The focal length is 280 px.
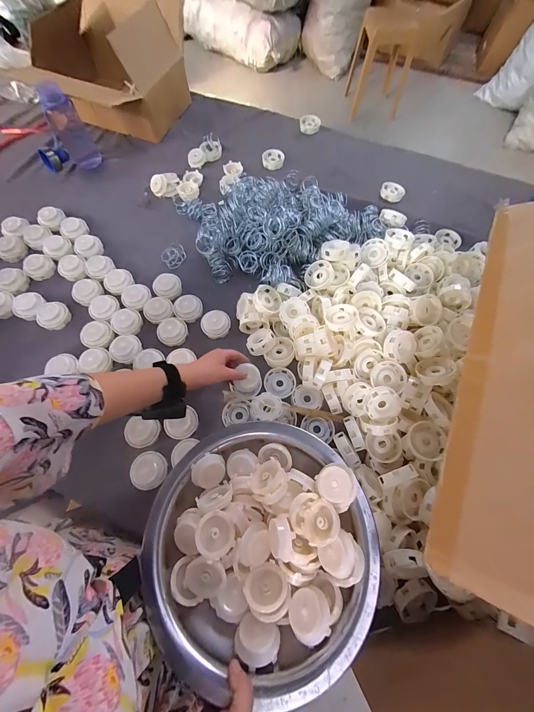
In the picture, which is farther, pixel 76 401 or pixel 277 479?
pixel 277 479

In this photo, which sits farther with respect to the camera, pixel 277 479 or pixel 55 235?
pixel 55 235

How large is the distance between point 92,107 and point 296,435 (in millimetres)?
912

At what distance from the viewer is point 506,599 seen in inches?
8.36

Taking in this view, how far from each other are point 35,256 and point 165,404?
0.501 metres

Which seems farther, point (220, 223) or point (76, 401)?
point (220, 223)

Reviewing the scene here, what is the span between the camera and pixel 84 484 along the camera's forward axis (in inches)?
19.64

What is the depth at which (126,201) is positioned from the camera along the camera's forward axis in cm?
71.8

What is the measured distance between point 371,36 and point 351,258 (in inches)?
77.37

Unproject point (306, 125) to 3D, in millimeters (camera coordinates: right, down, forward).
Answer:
(121, -716, 860)

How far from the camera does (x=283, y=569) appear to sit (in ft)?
1.165

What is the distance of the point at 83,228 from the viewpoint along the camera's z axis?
2.121 ft

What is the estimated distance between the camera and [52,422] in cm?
28.9

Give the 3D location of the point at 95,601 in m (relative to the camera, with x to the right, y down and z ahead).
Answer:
(-0.142, 0.204, 0.230)

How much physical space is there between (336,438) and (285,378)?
0.149 meters

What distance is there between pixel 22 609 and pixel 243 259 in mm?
592

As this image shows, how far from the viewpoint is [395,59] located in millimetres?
1787

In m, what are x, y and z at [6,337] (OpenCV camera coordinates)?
(-0.551, -0.038, 0.587)

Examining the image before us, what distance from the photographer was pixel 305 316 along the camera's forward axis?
1.740 ft

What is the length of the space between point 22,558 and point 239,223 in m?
0.596

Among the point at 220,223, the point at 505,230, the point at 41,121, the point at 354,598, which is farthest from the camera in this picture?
the point at 41,121

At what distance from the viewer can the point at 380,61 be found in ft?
5.739

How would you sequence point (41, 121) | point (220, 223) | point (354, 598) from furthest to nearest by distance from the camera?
point (41, 121) > point (220, 223) > point (354, 598)
